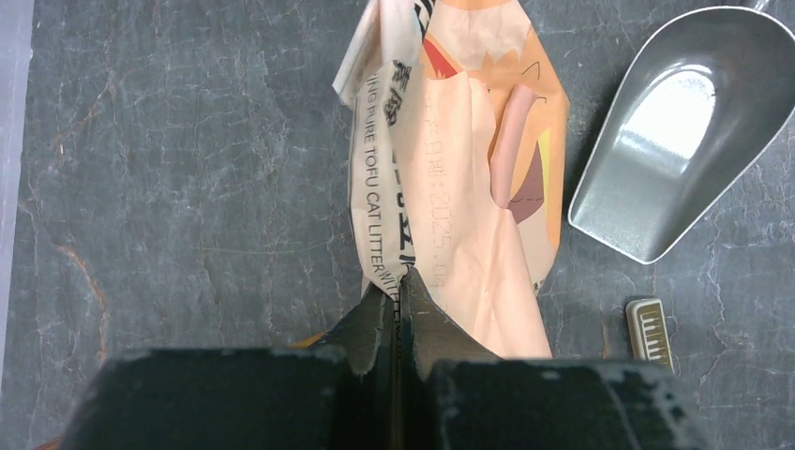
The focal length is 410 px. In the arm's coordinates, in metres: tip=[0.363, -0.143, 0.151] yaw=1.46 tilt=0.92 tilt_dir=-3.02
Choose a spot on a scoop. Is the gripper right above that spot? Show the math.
Scoop: at (702, 108)
Going straight down, the gripper lands at: (458, 254)
Gap right in the picture ≈ 0.150 m
Gap up in the picture ≈ 0.091 m
Picture right, in the arm's axes = (cos(yaw), sin(yaw)) = (cos(1.46), sin(1.46)) = (0.111, 0.994)
Picture up, in the arm's axes = (-sin(yaw), cos(yaw)) = (-0.994, 0.111)
Move = gap right · picture right + gap up · picture up = 0.150 · (0.111, 0.994) + 0.091 · (-0.994, 0.111) = (-0.074, 0.159) m
Goal = tip + move = (0.363, -0.143) + (-0.074, 0.159) = (0.289, 0.016) m
Distance to move = √((-0.074)² + 0.159²) = 0.175 m
Lined up (within 0.02 m)? 0.175 ≥ 0.02, so no
